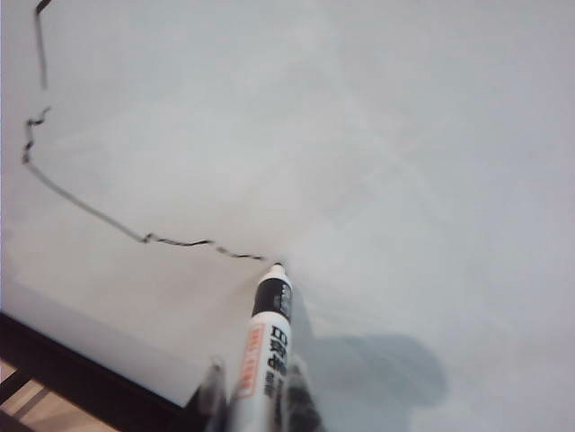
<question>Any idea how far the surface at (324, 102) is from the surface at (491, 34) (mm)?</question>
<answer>I'd say 56 mm.</answer>
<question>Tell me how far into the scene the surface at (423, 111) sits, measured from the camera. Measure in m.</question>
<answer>Roughly 0.133 m.</answer>
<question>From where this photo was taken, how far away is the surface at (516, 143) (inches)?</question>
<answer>4.9 in or so.</answer>
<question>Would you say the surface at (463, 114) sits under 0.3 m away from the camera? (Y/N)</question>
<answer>Y.</answer>
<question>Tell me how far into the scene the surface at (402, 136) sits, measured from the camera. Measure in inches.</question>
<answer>Somewhere near 5.5 in.</answer>
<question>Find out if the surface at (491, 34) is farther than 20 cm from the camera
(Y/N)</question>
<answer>N.</answer>
